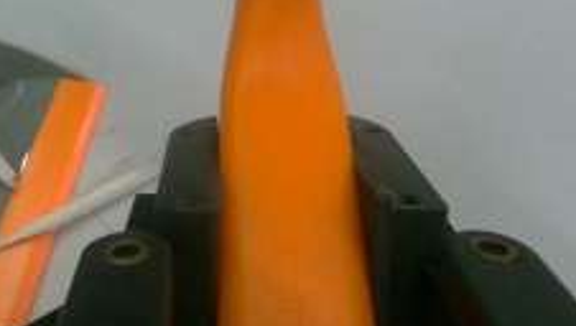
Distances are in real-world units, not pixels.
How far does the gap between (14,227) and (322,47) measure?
0.121 m

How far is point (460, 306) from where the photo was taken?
6.9cm

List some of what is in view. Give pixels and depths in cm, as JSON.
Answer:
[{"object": "orange brush handle", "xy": [286, 57], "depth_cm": 10.2}, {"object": "orange strip", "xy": [36, 197], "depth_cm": 17.6}]

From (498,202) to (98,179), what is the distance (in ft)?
0.411

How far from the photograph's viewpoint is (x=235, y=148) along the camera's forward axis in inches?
3.56

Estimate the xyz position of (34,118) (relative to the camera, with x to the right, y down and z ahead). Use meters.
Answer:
(-0.092, -0.016, 0.192)

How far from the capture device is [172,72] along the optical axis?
20.2 centimetres

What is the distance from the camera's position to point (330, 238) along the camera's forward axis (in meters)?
0.082

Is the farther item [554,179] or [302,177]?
[554,179]

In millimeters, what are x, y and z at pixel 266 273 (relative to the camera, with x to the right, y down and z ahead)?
(-3, 15, 78)

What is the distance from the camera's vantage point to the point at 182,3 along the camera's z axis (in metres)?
0.221

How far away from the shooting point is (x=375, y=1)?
0.217 m

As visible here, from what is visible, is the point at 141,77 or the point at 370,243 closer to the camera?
the point at 370,243

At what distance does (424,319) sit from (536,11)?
0.167 meters

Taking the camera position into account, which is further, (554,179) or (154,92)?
(154,92)

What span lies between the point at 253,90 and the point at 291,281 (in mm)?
35

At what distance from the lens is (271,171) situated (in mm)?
87

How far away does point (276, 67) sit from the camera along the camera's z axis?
10.0 centimetres
